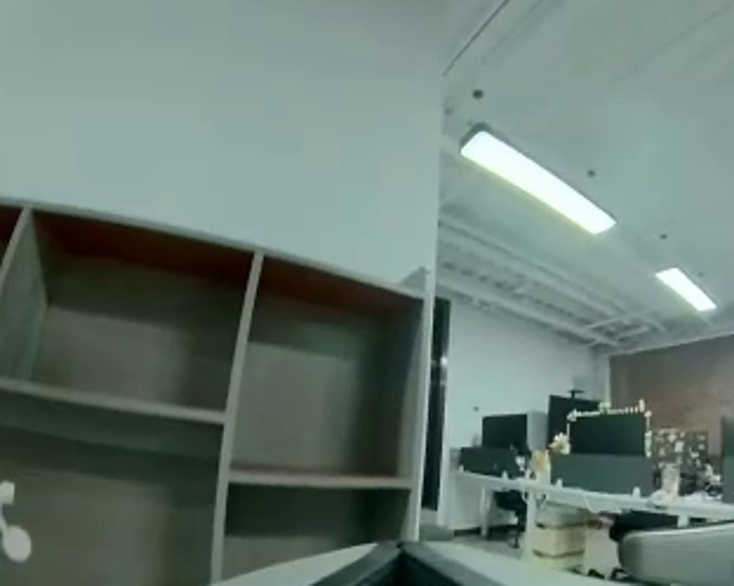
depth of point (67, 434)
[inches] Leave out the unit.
14.9
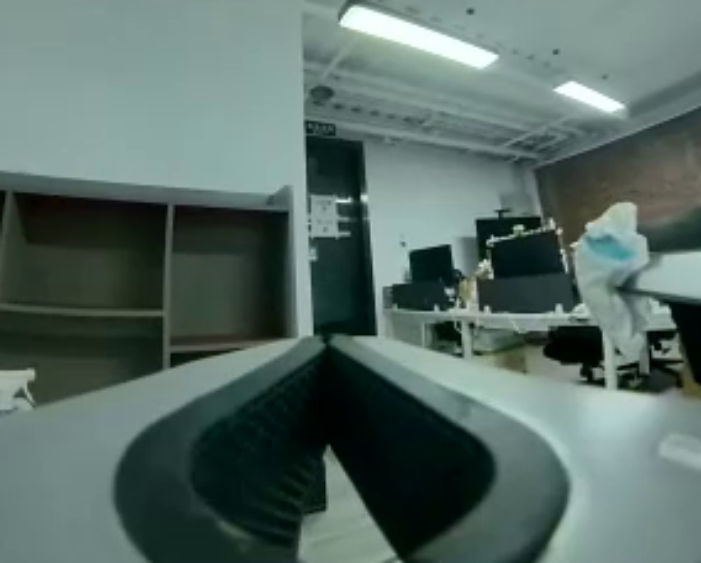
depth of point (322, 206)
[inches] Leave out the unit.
152.1
